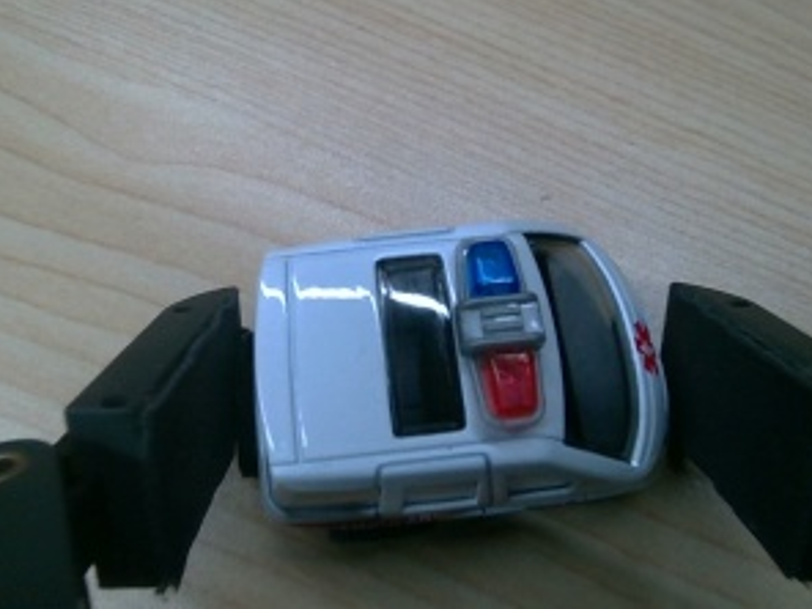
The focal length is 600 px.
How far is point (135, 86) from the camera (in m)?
0.127
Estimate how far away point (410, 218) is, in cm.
11.6
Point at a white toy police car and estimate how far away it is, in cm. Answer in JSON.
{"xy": [341, 349], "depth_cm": 6.9}
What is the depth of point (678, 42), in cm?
13.1
